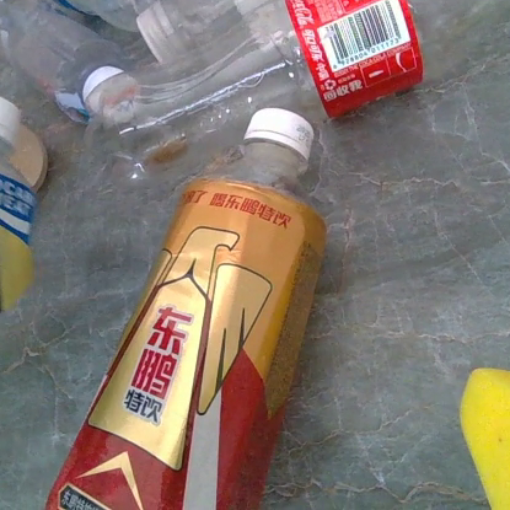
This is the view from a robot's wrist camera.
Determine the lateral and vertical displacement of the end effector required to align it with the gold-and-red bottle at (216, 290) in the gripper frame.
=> 0.2 centimetres to the left; 2.5 centimetres down
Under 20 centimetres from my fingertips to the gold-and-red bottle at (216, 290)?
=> yes
